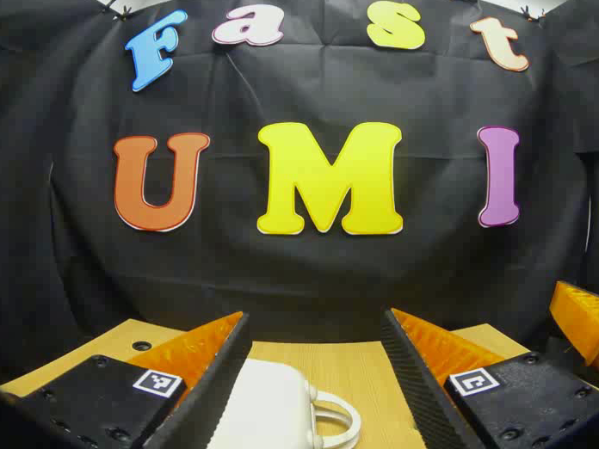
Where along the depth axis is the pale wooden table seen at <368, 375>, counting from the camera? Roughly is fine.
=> 51 centimeters
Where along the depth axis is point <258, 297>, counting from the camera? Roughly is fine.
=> 64 centimeters
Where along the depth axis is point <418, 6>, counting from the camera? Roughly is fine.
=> 56 centimeters
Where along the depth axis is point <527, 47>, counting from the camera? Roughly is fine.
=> 51 centimeters
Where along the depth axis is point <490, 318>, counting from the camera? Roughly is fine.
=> 62 centimeters
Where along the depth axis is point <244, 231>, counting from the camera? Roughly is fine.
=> 64 centimeters
